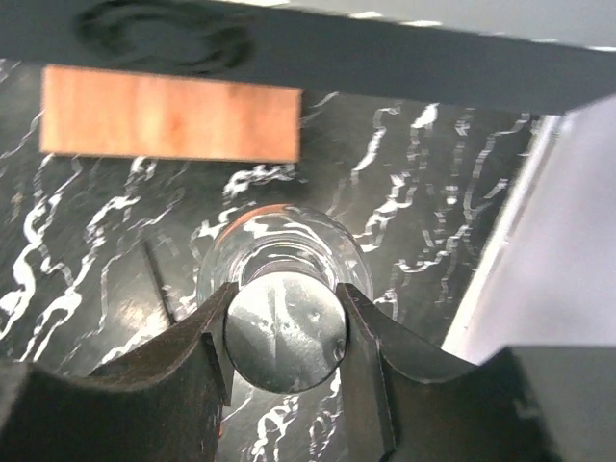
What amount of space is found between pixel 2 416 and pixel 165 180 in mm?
367

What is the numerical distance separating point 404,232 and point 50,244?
32.6cm

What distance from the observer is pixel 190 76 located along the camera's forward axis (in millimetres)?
108

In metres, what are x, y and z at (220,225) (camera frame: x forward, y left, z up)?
(0.382, 0.080, 0.005)

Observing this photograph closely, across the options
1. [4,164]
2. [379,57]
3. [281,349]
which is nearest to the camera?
[379,57]

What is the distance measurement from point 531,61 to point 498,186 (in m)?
0.352

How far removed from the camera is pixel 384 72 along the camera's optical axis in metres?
0.107

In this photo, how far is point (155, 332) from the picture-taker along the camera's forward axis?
1.220 feet

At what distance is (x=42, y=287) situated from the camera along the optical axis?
359 mm

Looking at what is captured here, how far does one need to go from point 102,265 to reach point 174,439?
1.139 feet

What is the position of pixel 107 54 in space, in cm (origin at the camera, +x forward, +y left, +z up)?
(9.8, 4.8, 4.2)

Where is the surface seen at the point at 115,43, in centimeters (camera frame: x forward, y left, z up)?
(9.3, 4.4, 4.3)

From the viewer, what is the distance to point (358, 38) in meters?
0.090

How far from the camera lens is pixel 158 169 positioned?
37.6 centimetres

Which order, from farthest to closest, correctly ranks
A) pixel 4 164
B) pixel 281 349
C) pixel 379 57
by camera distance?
pixel 4 164, pixel 281 349, pixel 379 57

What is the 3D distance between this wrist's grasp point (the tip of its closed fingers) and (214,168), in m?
0.259

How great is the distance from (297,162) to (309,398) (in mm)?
223

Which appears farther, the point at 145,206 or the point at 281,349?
the point at 145,206

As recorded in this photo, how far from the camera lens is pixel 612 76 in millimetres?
108

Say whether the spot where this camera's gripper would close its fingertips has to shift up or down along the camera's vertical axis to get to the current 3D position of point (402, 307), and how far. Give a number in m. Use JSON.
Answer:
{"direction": "down", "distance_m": 0.053}

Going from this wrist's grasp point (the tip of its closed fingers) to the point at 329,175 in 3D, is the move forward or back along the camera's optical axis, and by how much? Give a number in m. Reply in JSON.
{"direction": "forward", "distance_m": 0.250}

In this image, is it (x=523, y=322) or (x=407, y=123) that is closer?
(x=523, y=322)

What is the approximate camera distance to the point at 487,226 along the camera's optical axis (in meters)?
0.421

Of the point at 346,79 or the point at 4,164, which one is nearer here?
the point at 346,79

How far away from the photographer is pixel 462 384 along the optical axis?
4.3 cm

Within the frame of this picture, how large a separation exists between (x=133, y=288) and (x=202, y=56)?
0.316 metres

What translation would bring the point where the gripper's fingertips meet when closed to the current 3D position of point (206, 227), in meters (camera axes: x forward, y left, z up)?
(0.232, 0.087, 0.024)
